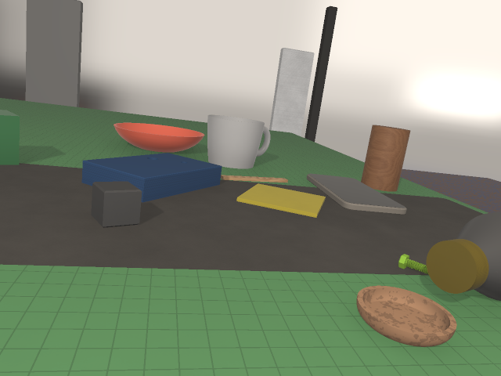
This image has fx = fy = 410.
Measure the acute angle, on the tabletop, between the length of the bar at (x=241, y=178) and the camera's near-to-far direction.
About 65°.

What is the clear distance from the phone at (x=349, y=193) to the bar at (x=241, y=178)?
About 0.036 m.

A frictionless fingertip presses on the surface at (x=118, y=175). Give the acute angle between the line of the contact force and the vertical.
About 89°.

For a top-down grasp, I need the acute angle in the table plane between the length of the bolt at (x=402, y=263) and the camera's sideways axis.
About 40°.

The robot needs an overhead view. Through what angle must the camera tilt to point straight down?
About 77°.

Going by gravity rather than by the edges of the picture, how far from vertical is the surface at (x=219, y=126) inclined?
About 4°.

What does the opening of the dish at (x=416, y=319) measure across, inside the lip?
About 0.045 m.

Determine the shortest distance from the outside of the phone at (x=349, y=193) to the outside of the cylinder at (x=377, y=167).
About 0.012 m.

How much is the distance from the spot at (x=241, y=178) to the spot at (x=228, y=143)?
About 0.084 m.

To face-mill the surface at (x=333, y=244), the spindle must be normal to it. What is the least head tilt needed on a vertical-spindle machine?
About 0°.

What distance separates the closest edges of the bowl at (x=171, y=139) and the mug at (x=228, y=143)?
About 0.021 m.

